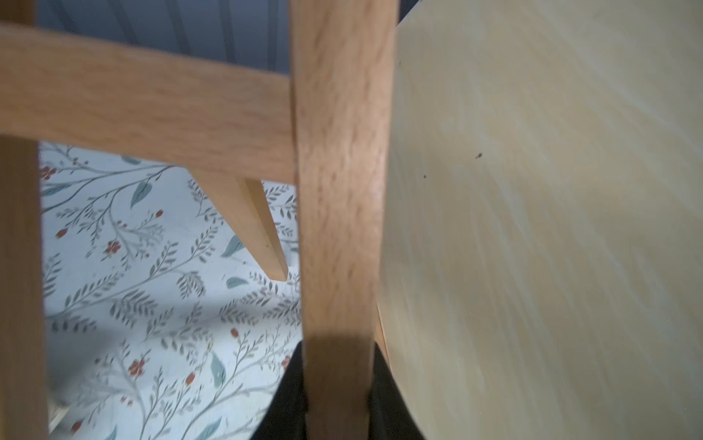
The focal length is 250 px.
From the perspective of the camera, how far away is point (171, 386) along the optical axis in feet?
0.76

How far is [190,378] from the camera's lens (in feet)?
0.77

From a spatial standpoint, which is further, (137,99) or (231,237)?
(231,237)

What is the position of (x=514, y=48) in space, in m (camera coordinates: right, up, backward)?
(0.124, 0.112, -0.176)

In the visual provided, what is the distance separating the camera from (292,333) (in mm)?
273

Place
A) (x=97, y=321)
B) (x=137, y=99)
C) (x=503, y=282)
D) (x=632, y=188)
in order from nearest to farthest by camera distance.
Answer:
1. (x=137, y=99)
2. (x=632, y=188)
3. (x=503, y=282)
4. (x=97, y=321)

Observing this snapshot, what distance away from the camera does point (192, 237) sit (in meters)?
0.28

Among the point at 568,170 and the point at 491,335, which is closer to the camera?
the point at 568,170

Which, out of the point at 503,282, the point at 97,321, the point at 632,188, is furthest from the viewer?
the point at 97,321

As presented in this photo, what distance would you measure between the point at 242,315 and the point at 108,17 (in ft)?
1.13

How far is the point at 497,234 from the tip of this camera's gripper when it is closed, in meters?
0.14

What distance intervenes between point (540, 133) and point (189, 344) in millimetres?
339

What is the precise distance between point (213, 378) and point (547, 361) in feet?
0.90

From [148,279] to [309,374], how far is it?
274mm

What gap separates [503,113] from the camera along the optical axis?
17.7cm

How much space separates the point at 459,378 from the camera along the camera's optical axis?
190 mm

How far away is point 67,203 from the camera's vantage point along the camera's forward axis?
0.858 feet

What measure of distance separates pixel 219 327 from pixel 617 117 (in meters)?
0.34

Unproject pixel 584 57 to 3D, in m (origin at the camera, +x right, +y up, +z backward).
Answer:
(0.146, 0.089, -0.147)

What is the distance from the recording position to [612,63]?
0.14 m

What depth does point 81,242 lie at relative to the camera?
252mm

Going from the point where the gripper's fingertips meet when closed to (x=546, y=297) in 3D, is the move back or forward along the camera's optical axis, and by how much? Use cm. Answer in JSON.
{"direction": "forward", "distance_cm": 5.8}

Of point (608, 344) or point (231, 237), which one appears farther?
point (231, 237)

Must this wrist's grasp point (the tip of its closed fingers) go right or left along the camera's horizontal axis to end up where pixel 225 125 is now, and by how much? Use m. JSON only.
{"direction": "left", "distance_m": 0.025}

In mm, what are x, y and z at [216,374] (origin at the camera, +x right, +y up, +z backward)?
(-122, -145, -242)

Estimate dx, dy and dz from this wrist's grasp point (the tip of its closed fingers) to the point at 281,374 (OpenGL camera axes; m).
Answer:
(-0.062, -0.103, -0.161)

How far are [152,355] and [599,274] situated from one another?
351 mm
